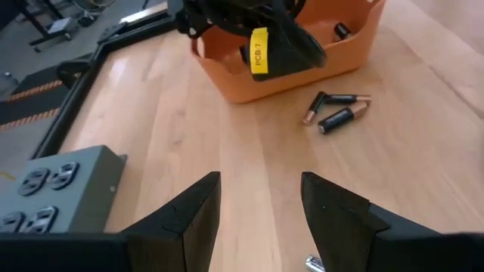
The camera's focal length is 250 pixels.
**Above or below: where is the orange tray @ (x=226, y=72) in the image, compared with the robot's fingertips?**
Above.

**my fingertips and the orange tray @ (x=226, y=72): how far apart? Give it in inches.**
6.5 inches.

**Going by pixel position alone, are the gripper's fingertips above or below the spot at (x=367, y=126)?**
Below.

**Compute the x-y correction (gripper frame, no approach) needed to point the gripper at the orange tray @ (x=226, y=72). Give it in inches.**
Left by 1.1 inches, up by 1.3 inches.

